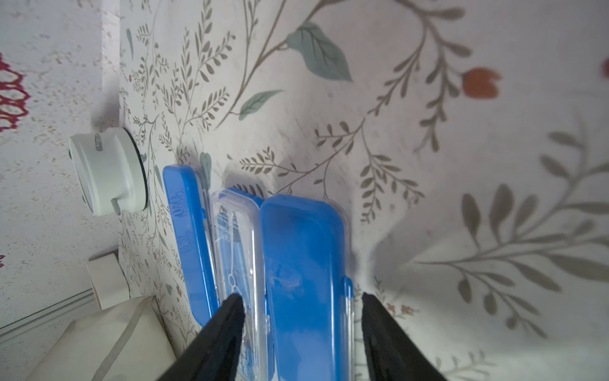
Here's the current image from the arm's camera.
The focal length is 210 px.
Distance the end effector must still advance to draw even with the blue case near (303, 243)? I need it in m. 0.019
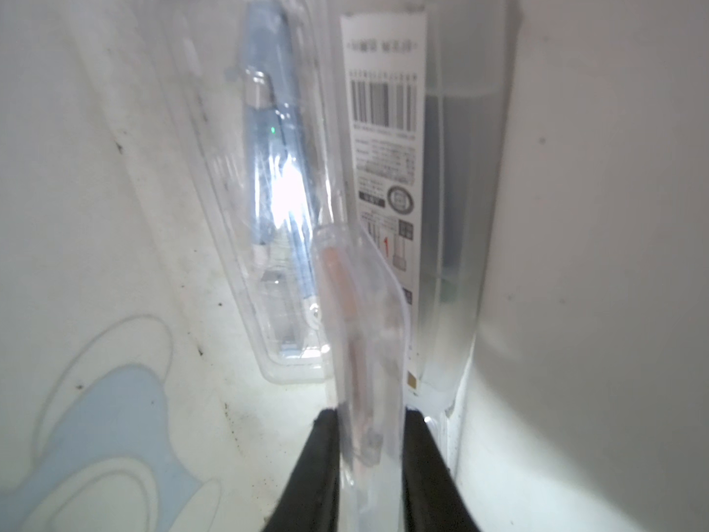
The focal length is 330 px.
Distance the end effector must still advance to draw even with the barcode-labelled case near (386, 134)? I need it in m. 0.025
